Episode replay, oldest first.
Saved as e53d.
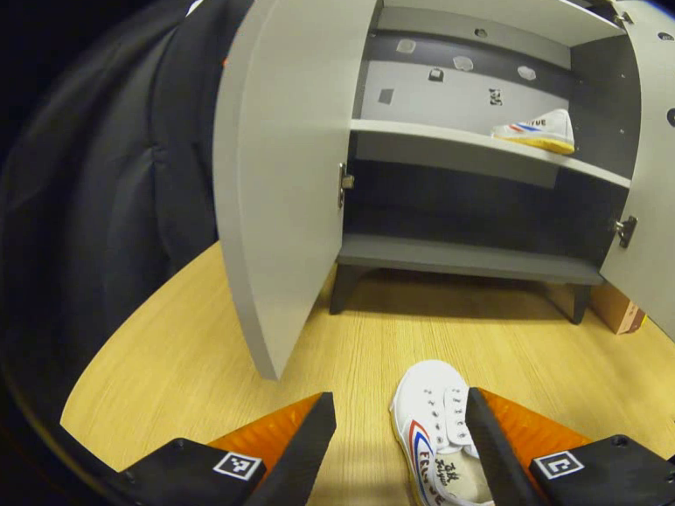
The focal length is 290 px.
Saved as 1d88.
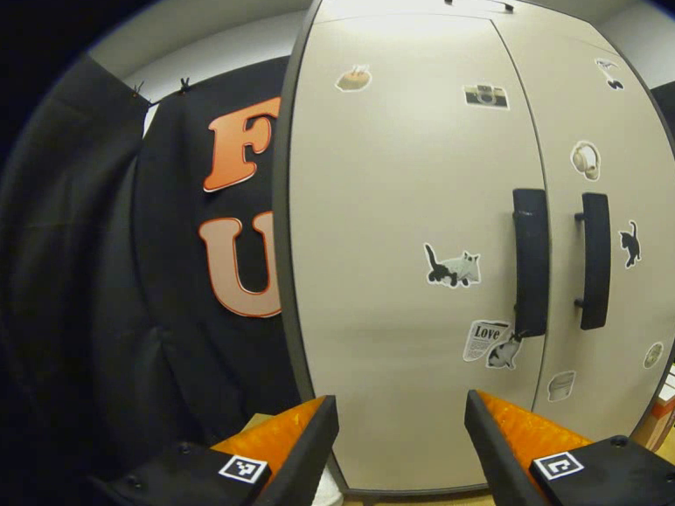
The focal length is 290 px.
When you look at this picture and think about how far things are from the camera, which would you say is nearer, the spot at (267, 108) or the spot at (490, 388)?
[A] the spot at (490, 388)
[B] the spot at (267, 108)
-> [A] the spot at (490, 388)
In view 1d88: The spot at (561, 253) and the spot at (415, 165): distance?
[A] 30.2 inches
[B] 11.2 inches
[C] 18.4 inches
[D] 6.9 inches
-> [D] 6.9 inches
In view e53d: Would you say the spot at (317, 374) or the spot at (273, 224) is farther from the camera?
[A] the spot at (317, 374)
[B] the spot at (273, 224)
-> [A] the spot at (317, 374)
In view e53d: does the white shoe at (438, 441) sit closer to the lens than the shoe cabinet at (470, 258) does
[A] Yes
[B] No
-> [A] Yes
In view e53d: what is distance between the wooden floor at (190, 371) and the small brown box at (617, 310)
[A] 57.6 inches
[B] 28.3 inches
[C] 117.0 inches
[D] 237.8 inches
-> [B] 28.3 inches
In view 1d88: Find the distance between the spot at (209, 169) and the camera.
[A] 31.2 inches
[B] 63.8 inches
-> [A] 31.2 inches
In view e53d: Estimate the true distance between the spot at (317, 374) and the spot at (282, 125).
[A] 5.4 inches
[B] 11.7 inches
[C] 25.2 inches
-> [B] 11.7 inches
